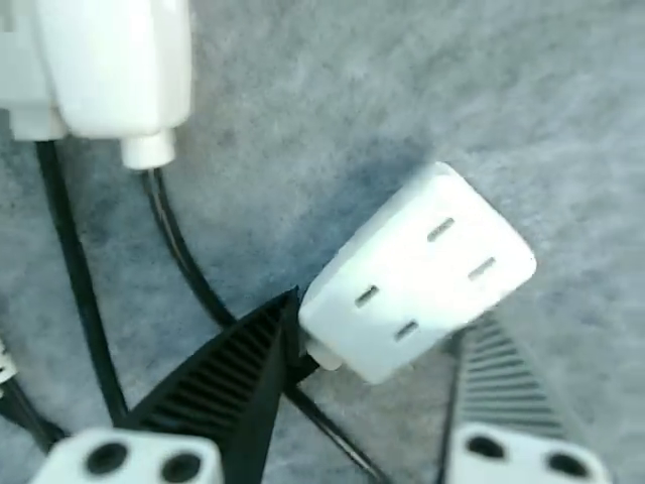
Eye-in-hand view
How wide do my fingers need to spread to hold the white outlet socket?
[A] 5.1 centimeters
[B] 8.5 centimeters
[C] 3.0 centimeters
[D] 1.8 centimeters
[C] 3.0 centimeters

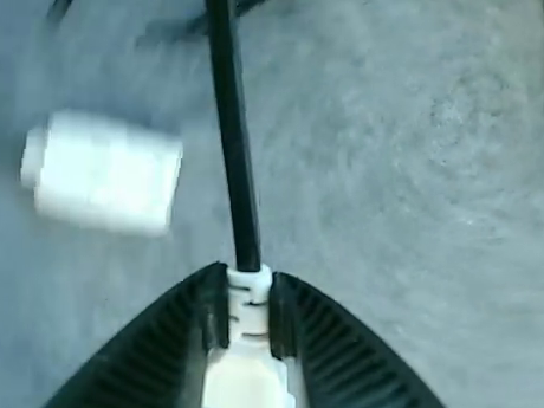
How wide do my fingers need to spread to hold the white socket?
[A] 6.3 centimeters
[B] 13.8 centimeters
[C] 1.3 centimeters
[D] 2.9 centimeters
[A] 6.3 centimeters

